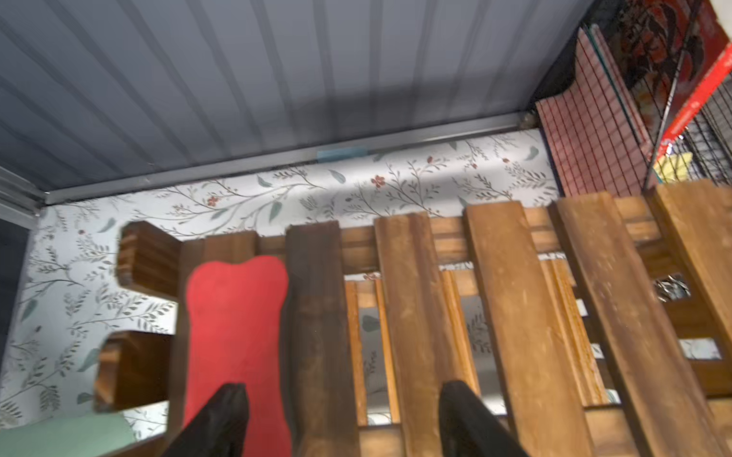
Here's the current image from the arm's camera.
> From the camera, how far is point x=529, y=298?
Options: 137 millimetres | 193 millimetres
137 millimetres
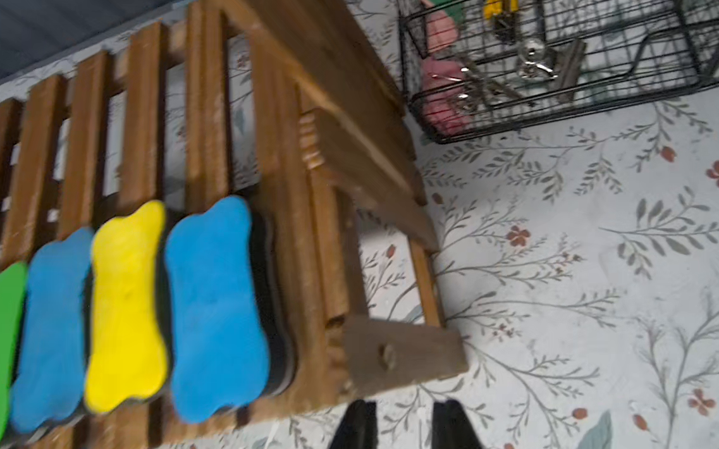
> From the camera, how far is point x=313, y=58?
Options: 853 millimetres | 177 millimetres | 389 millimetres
177 millimetres
